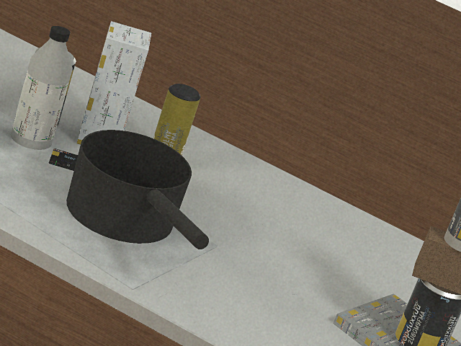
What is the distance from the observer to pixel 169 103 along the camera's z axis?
2.350m

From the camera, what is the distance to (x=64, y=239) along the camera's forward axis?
6.926 ft

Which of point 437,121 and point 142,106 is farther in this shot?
point 437,121

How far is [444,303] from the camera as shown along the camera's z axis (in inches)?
80.57

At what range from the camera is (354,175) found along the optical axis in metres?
4.753

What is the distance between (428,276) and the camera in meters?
2.050

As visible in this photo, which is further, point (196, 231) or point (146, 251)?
point (146, 251)

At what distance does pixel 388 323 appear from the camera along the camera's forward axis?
2147 millimetres

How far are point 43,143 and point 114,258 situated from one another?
30.1cm

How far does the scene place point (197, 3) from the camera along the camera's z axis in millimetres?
5682

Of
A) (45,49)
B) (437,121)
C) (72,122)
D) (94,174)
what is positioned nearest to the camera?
(94,174)

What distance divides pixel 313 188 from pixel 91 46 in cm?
263.5

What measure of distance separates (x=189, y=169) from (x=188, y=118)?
0.569 feet

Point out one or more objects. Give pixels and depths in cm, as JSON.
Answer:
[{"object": "box", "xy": [115, 79], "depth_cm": 233.3}, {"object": "bottle", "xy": [43, 92], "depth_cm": 227.5}]

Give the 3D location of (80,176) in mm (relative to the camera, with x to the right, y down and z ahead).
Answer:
(-218, 5, 2154)

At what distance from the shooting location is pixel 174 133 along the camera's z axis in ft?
7.760

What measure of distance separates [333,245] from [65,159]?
44.2 cm

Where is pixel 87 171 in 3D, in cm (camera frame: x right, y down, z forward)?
(-20.6, -0.3, 213.6)
